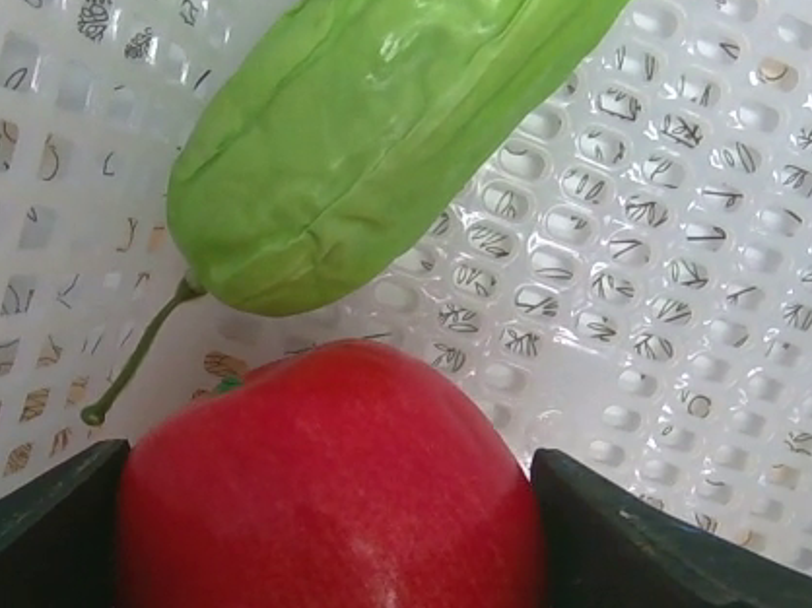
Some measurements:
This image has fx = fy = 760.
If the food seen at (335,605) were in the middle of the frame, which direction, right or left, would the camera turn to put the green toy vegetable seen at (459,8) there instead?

Right

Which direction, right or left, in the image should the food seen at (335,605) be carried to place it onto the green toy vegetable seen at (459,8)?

Right

